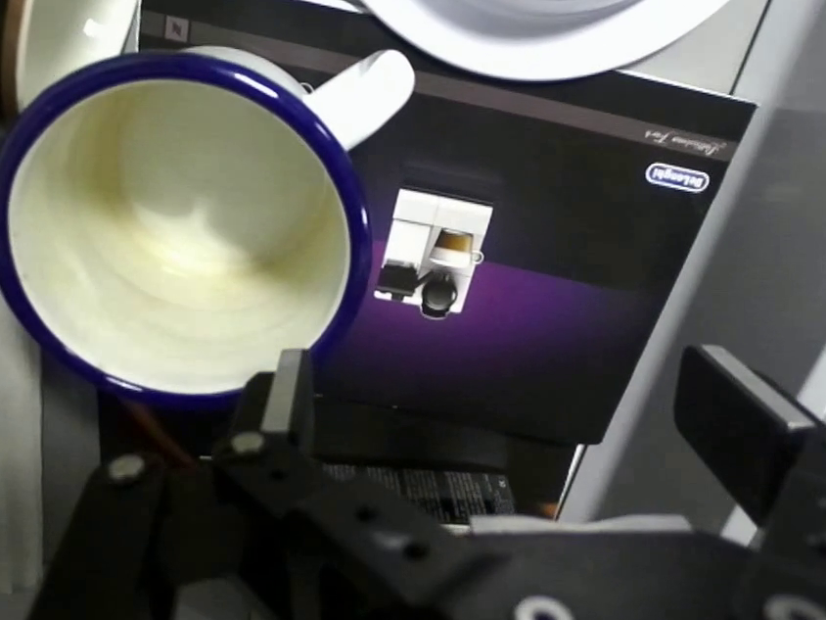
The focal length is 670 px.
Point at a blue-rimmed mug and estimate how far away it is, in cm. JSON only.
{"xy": [178, 237], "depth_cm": 24.3}
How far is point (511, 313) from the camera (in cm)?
26.5
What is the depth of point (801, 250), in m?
0.218
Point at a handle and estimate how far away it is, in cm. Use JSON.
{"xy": [356, 100], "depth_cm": 16.5}
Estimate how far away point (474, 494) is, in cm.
29.1
